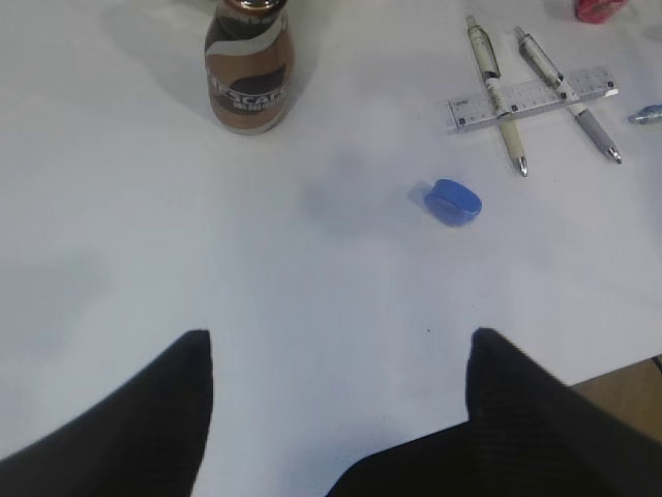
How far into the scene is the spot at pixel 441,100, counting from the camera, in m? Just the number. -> 0.432
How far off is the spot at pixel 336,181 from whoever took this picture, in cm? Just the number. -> 40.0
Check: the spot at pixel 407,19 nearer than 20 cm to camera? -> No.
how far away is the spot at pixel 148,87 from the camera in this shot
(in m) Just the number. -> 0.391
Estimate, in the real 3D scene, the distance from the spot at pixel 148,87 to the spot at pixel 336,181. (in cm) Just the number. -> 16.0
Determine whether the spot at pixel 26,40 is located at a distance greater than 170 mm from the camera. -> Yes.
